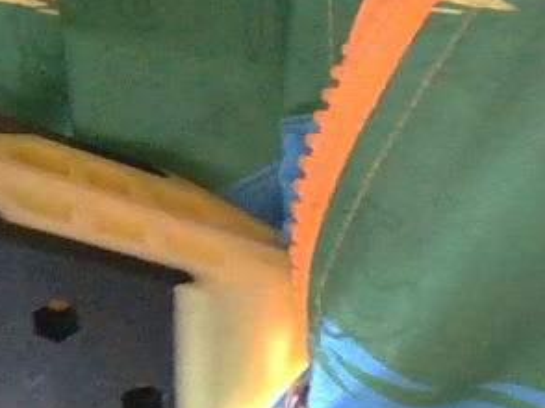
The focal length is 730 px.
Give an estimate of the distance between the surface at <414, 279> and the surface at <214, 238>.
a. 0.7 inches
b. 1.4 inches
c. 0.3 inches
b
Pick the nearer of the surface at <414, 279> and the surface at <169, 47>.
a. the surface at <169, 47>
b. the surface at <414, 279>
b
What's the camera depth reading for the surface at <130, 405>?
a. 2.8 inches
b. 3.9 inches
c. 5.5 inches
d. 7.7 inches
b
